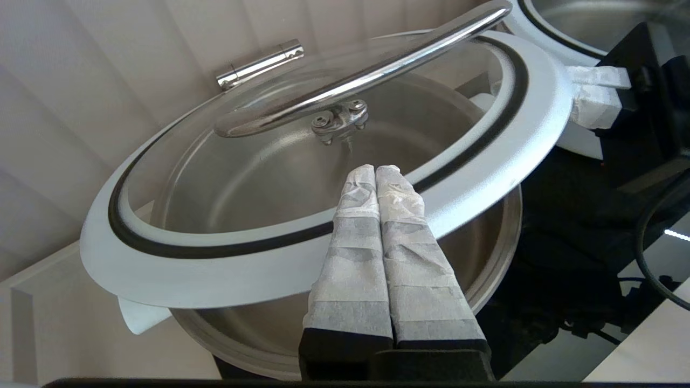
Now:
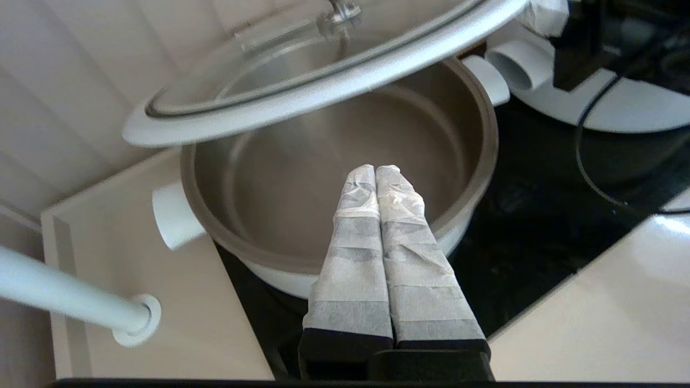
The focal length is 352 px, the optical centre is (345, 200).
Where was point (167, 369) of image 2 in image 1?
out of view
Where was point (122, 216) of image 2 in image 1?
[92, 285]
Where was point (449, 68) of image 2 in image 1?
[454, 106]
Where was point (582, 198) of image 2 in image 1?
[615, 245]
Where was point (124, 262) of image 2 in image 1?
[90, 343]
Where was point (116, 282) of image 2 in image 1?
[80, 369]
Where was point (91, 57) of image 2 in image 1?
[52, 111]
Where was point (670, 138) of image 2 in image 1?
out of view
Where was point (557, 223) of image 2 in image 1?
[591, 276]
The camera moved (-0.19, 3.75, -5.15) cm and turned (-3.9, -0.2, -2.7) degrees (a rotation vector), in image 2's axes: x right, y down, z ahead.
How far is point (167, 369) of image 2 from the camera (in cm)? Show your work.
Same point in image 1: out of view, so can't triangulate
Estimated depth: about 36.1 cm
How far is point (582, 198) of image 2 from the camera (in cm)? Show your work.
Same point in image 1: (615, 245)
Lens distortion: small
Corrected for the turn = (615, 245) rotated by (3.9, 0.2, 2.7) degrees = (613, 234)
Parallax in y = 234 - 198 = 36 px
Pixels from centre = 234 - 200 = 34 px
Depth = (focal length * move down - pixels from centre * move ahead) / parallax = (352 * 3.75 - 34 * (-5.15)) / 36 = (1320 - (-175.1)) / 36 = 1495.1 / 36 = 41.5 cm
